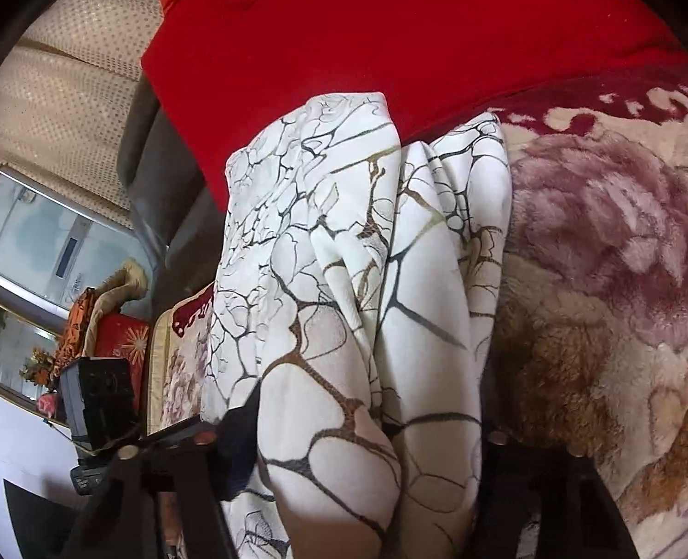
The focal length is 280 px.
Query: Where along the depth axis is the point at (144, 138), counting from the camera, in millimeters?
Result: 493 millimeters
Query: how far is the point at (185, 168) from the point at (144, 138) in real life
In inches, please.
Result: 8 inches
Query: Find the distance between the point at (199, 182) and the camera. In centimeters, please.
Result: 48 centimeters
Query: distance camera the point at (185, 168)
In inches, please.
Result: 18 inches
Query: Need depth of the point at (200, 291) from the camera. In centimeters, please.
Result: 64 centimeters
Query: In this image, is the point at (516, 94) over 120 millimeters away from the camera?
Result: yes
